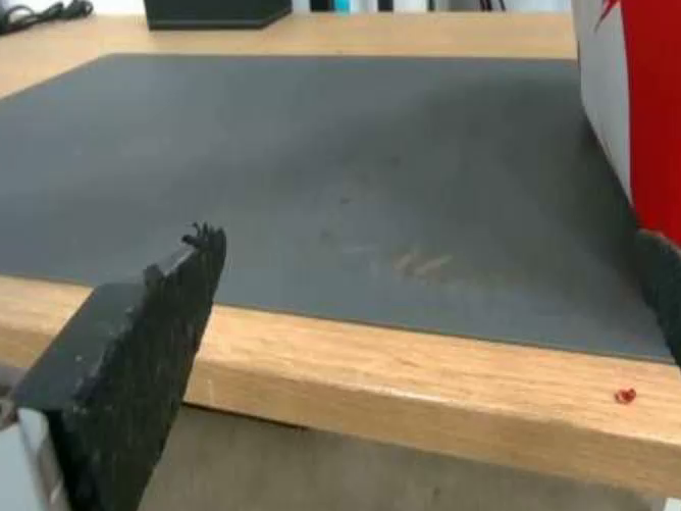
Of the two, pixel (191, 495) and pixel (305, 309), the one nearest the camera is pixel (305, 309).
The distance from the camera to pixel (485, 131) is 15.4 inches.
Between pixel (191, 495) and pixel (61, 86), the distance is 30.9 inches.
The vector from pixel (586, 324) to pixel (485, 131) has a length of 7.8 inches.
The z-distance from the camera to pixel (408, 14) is 30.3 inches.
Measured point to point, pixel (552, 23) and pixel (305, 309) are 22.2 inches apart.
